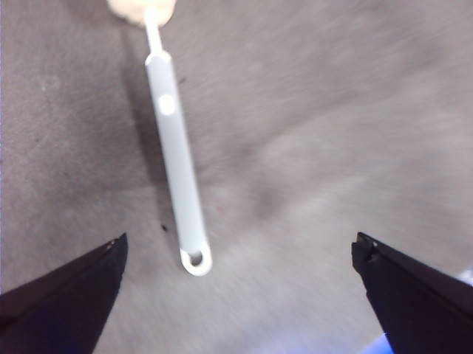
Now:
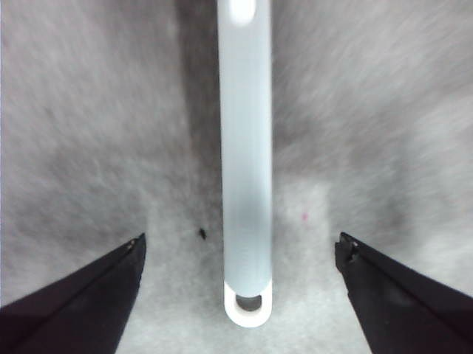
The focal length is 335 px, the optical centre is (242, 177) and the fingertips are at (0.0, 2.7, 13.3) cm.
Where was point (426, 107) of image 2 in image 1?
[266, 143]
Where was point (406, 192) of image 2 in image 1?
[268, 185]
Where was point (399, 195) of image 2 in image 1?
[264, 187]
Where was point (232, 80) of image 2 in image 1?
[168, 140]
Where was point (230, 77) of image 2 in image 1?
[167, 139]
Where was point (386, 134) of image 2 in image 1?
[251, 158]
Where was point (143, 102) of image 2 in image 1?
[119, 160]
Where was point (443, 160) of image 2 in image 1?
[282, 167]
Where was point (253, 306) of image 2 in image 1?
[199, 261]
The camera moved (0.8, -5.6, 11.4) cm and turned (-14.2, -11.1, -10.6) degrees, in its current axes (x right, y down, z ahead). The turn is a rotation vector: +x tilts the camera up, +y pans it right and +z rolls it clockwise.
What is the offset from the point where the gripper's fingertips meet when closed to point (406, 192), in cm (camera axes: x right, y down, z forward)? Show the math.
Match in image 1: (268, 185)
Lens distortion: small
Corrected for the turn = (268, 185) rotated by (14.2, 11.1, 10.6) degrees = (342, 111)
Shift in y = 111 − 192 = -81 px
Pixels from centre = 111 − 177 = -66 px
Depth = (focal length × move down − pixels from centre × move ahead) / shift = (335 × (-5.6) − (-66) × 11.4) / (-81) = (-1876 − (-752.4)) / (-81) = -1123.6 / (-81) = 13.9 cm
Right of the camera = (x − centre x) × depth / focal length = (406 − 242) × 13.9 / 335 = 6.8 cm
Down from the camera = (y − centre y) × depth / focal length = (192 − 177) × 13.9 / 335 = 0.6 cm
From the fingertips = (right, down, depth) − fingertips = (6.8, 0.6, 13.9) − (0.0, 2.7, 13.3) = (6.8, -2.1, 0.6) cm
Between the fingers? no
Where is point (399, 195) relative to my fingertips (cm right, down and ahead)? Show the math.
Match in image 1: (264, 187)
Lens distortion: small
Corrected for the turn = (264, 187) rotated by (14.2, 11.1, 10.6) degrees = (338, 112)
Shift in y = 112 − 195 = -83 px
Pixels from centre = 112 − 177 = -65 px
Depth = (focal length × move down − pixels from centre × move ahead) / shift = (335 × (-5.6) − (-65) × 11.4) / (-83) = (-1876 − (-741)) / (-83) = -1135 / (-83) = 13.7 cm
Right of the camera = (x − centre x) × depth / focal length = (399 − 242) × 13.7 / 335 = 6.4 cm
Down from the camera = (y − centre y) × depth / focal length = (195 − 177) × 13.7 / 335 = 0.7 cm
From the fingertips = (right, down, depth) − fingertips = (6.4, 0.7, 13.7) − (0.0, 2.7, 13.3) = (6.4, -2.0, 0.4) cm
Between the fingers? no
